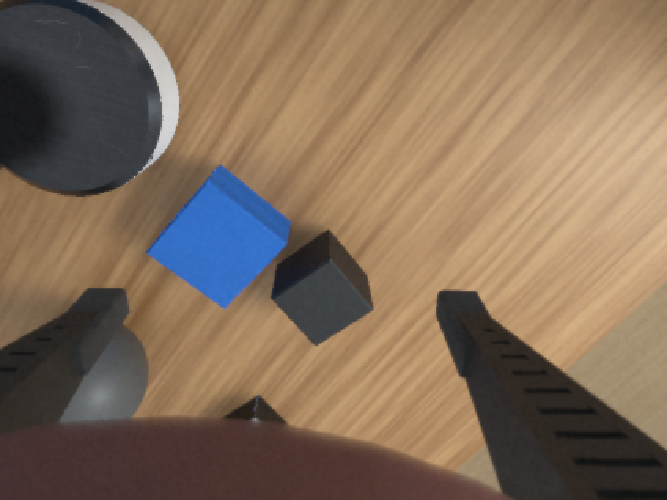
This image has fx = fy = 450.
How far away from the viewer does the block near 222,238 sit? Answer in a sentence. Seen from the camera, the block near 222,238 lies at a depth of 217 millimetres.
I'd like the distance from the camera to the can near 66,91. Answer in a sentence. By my estimate, the can near 66,91 is 180 millimetres from the camera.
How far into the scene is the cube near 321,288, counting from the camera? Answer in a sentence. From the viewpoint of this photo, the cube near 321,288 is 223 millimetres away.
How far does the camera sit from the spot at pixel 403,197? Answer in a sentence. In camera coordinates, the spot at pixel 403,197 has a depth of 242 millimetres.
